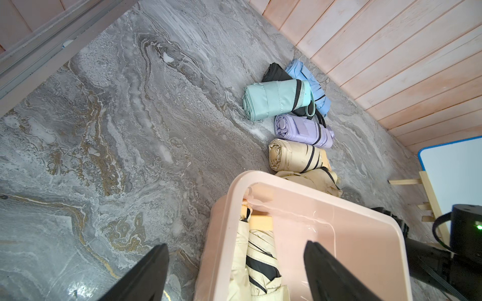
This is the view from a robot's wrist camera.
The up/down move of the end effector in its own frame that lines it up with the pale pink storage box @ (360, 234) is 15.5 centimeters down.
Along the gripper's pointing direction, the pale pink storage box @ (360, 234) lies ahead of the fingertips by 13.5 centimeters.
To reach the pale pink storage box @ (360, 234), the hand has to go right.
